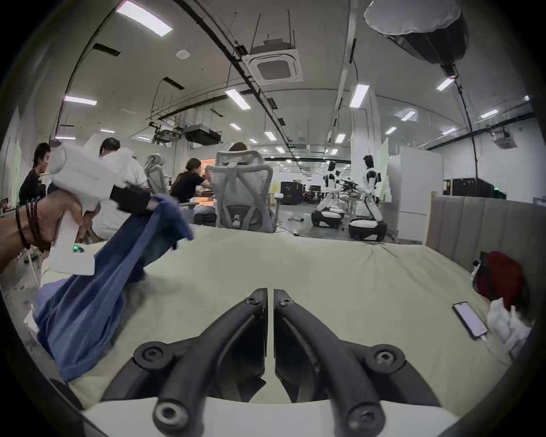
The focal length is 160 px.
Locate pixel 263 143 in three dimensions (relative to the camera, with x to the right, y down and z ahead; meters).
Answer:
(-0.461, -3.619, 7.229)

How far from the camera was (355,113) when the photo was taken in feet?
15.180

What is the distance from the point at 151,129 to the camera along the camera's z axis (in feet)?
16.405

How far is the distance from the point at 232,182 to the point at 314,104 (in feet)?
21.284

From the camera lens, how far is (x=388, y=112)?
14.524ft

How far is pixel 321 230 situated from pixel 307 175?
4.553 meters

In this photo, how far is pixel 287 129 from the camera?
279.66 inches

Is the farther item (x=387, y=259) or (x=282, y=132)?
(x=282, y=132)

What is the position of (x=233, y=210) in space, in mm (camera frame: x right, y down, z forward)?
(-305, -66, 1210)

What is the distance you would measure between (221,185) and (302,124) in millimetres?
7168

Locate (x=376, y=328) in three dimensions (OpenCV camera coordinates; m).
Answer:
(0.230, 0.243, 0.256)

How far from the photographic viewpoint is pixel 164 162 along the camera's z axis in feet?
4.147

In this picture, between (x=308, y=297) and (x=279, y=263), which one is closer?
(x=308, y=297)

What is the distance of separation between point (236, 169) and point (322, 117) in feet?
22.531

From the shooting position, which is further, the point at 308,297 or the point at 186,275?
the point at 186,275

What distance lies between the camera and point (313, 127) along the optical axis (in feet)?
22.188

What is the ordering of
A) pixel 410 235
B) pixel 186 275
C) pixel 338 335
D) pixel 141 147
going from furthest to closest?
pixel 141 147 → pixel 410 235 → pixel 186 275 → pixel 338 335

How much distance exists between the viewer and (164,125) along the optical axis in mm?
4697

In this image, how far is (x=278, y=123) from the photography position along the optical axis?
21.760 ft

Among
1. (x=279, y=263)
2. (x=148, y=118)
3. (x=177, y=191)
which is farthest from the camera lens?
(x=148, y=118)

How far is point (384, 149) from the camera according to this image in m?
2.845

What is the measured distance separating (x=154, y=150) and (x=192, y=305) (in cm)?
791.4

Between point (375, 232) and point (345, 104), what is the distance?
530.0cm
